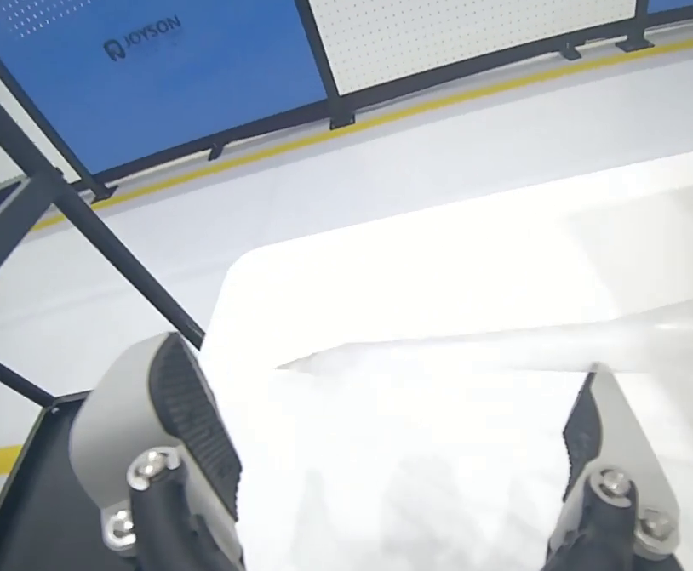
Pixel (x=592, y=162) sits 144.5 cm from the camera.
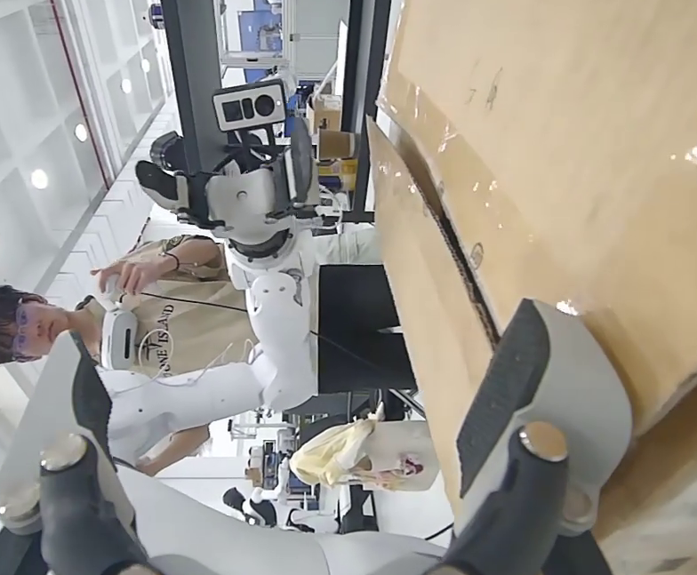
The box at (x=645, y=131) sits 8.6 cm from the camera.
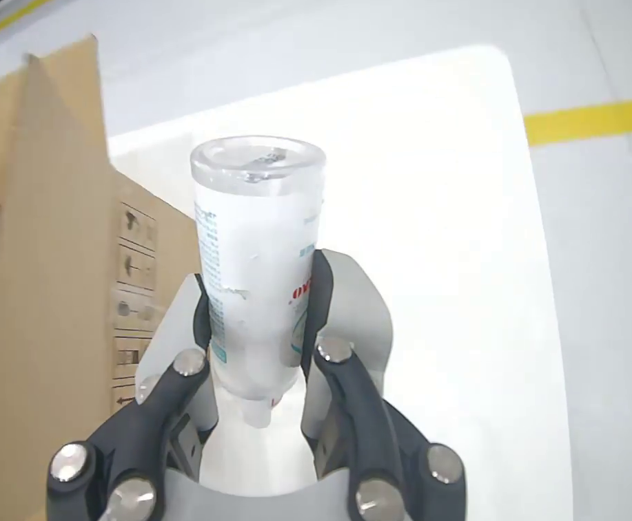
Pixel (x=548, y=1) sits 109.2 cm from the camera.
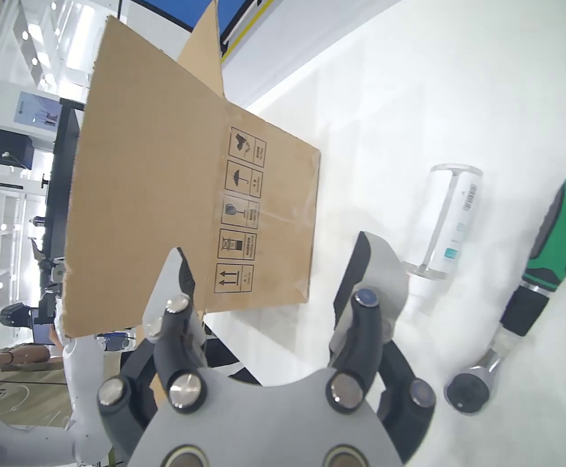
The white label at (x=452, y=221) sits 18.2 cm from the camera.
